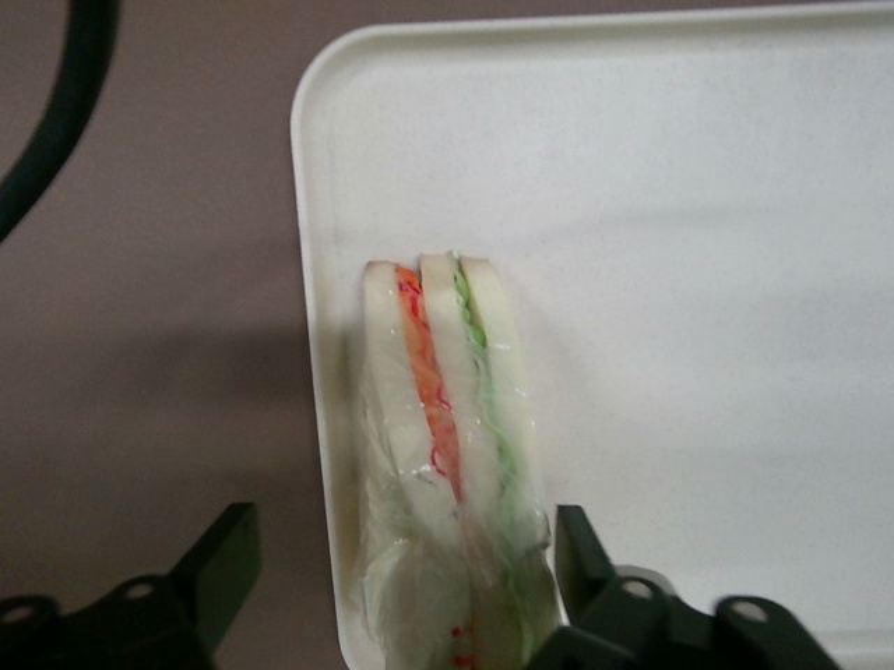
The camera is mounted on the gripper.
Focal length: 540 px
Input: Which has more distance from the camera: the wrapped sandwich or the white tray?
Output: When the white tray and the wrapped sandwich are compared by camera distance, the farther is the white tray.
